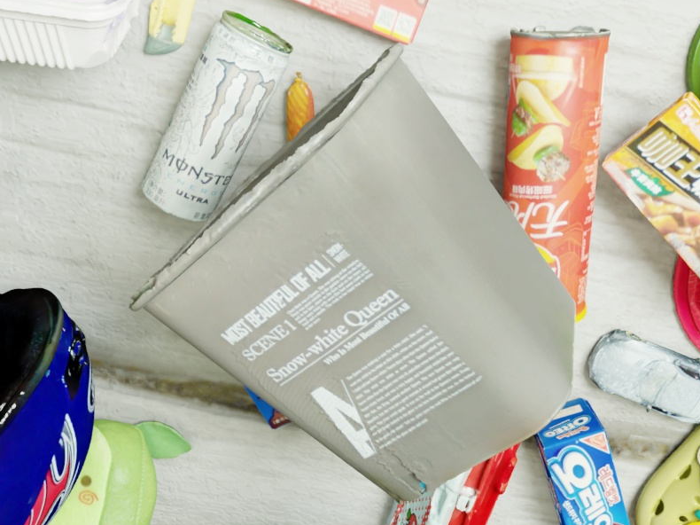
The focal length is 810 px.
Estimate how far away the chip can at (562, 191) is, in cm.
60.1
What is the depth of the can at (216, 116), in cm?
59.3
